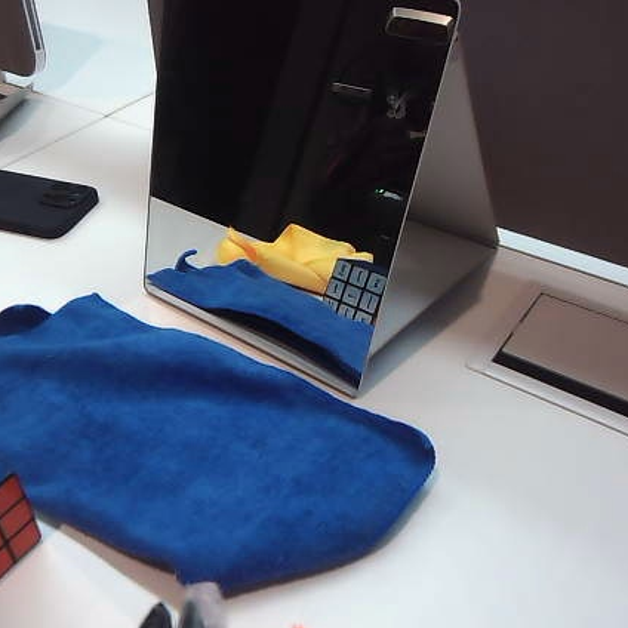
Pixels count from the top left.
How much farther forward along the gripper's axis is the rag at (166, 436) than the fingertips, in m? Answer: 0.261 m
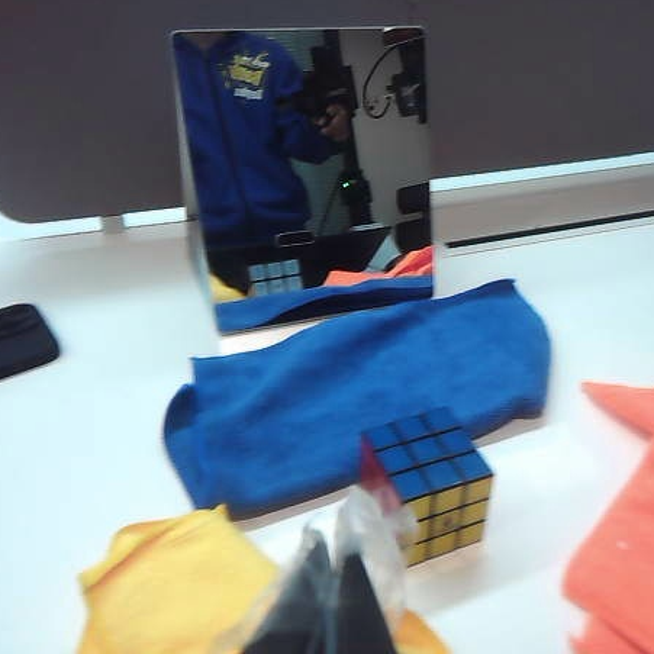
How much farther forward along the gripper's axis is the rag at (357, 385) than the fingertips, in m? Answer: 0.336 m
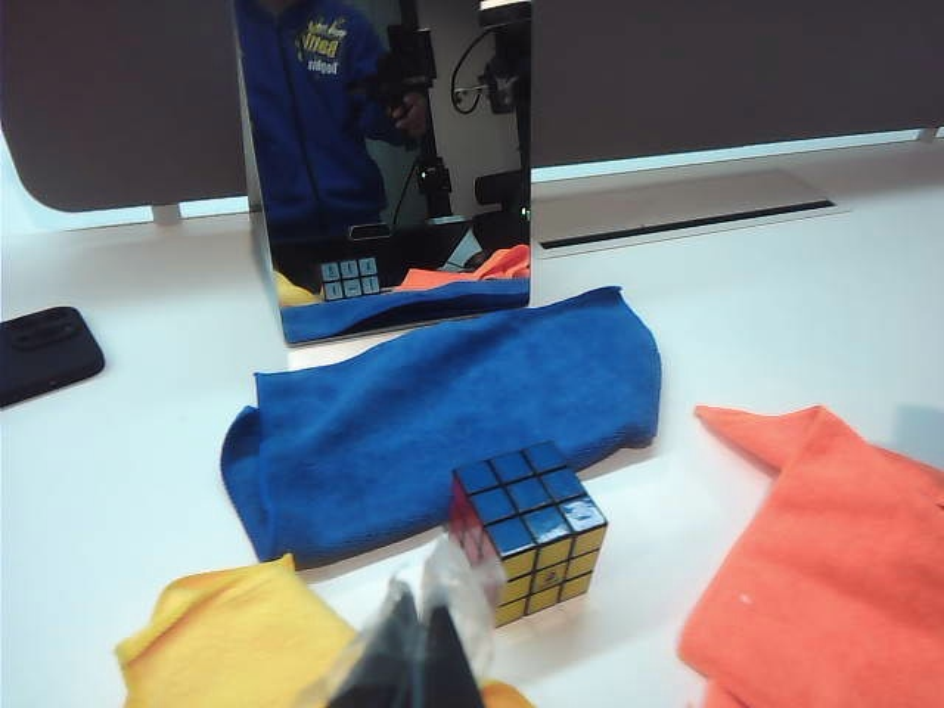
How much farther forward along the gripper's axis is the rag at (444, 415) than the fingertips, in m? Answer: 0.295 m
